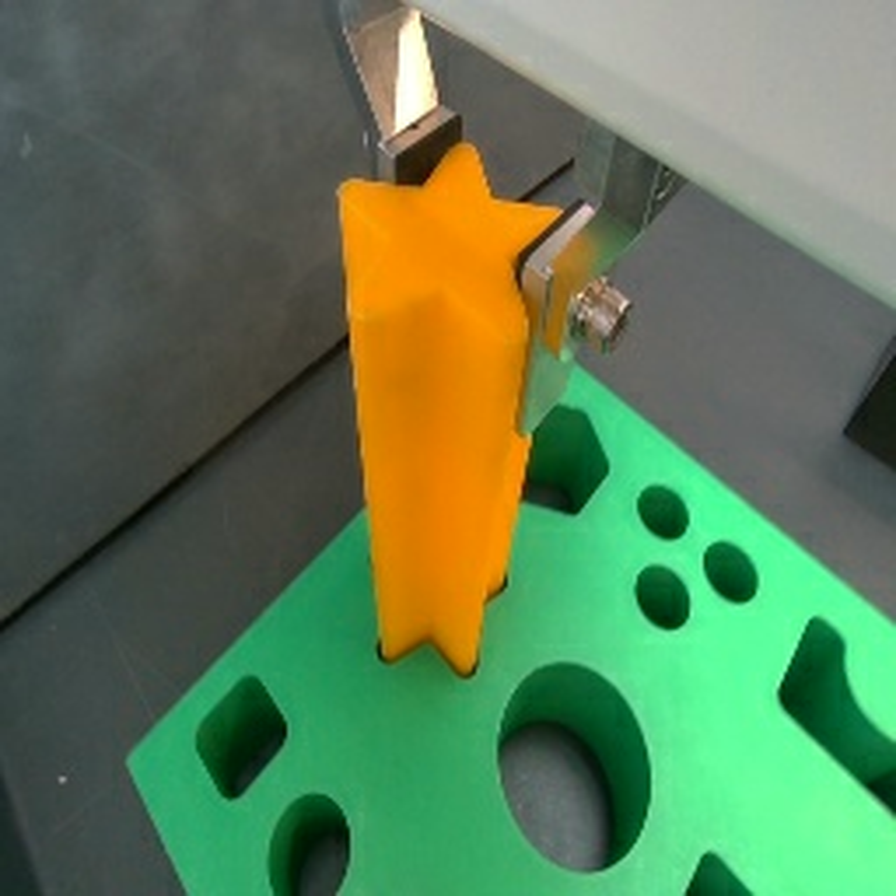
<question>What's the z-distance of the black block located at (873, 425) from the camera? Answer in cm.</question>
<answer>Around 30.6 centimeters.</answer>
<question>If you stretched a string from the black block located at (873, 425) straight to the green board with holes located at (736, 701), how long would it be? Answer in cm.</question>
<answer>Around 19.2 centimeters.</answer>
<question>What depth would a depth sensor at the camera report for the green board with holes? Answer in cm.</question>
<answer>Around 19.7 centimeters.</answer>
